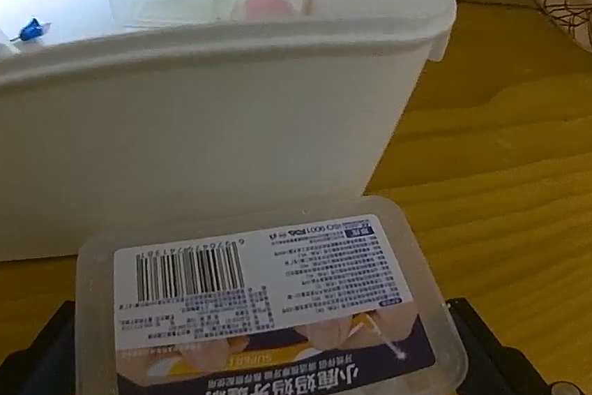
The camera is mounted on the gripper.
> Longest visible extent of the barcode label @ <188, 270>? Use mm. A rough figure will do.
26 mm
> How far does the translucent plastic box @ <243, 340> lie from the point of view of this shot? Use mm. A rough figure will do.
90 mm
